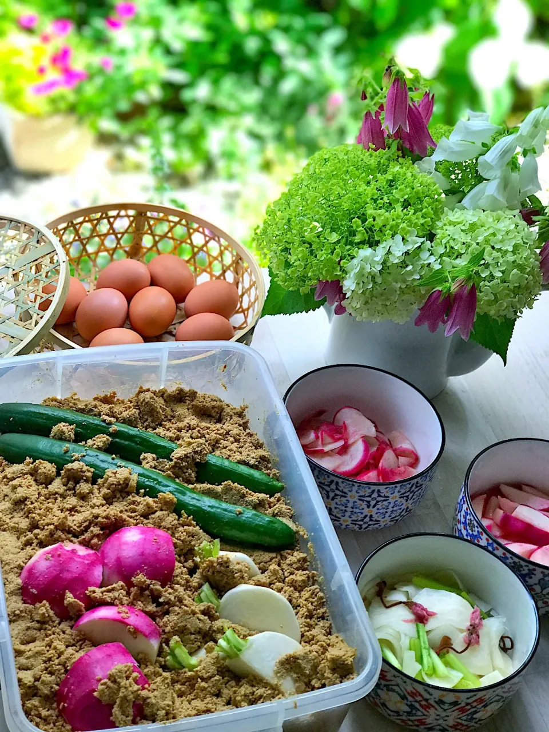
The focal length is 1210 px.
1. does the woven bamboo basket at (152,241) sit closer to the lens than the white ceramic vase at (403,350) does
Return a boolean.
false
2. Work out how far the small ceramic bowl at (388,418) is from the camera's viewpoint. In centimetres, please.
99.9 centimetres
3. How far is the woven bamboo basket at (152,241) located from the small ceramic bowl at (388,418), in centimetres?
35.1 centimetres
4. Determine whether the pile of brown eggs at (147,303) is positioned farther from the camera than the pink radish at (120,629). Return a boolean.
true
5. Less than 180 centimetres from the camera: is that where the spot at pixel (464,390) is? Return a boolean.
true
